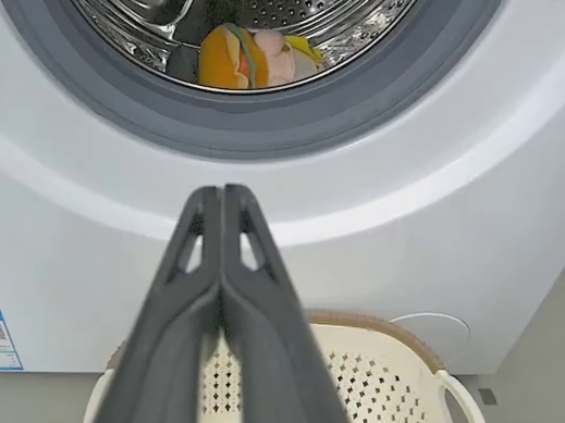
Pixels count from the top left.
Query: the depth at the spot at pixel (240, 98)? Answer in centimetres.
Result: 47 cm
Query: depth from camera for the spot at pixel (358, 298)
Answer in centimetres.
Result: 52 cm
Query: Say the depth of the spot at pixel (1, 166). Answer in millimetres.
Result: 390 mm
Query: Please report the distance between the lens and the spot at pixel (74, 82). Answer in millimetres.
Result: 367 mm
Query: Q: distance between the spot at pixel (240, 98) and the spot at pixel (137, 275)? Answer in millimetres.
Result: 185 mm
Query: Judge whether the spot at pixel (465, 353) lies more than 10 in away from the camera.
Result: yes
